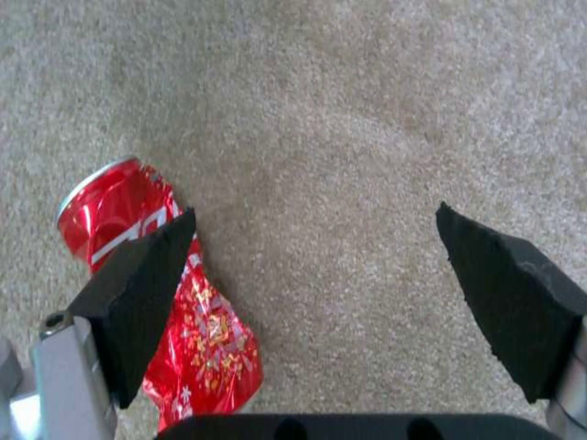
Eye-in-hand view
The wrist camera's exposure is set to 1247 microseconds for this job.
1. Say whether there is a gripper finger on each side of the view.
Yes, one on each side.
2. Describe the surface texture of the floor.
The floor has a fine, speckled texture in beige and grey tones.
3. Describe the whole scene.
A crushed red can with white and gold markings lies on a speckled beige-grey floor at the left of the view. Two dark gripper fingers reach in from the left and right edges, and the left one partly covers the can. The rest of the floor in view is clear.
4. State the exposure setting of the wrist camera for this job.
The wrist camera's exposure is set to 1247 microseconds.
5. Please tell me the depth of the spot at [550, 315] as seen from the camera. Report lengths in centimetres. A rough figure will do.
7 cm
